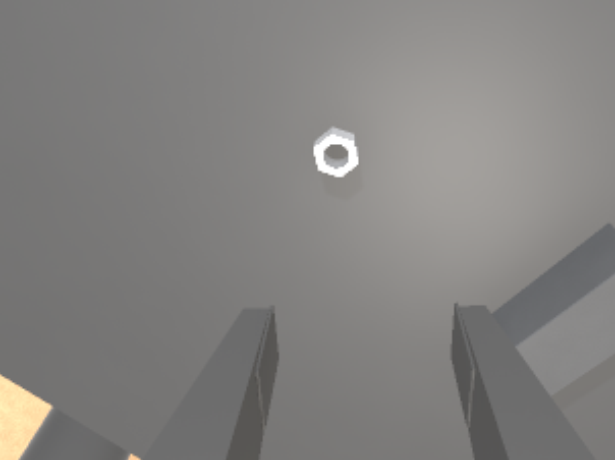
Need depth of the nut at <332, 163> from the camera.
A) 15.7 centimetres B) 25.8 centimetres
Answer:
B) 25.8 centimetres
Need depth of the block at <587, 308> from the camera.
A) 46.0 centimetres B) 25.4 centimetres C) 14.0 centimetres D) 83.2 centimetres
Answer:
B) 25.4 centimetres
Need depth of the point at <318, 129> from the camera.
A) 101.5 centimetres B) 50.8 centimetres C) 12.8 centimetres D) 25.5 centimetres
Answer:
D) 25.5 centimetres
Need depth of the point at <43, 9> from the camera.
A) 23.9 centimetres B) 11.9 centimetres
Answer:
A) 23.9 centimetres
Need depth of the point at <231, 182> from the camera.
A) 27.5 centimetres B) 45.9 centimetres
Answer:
A) 27.5 centimetres
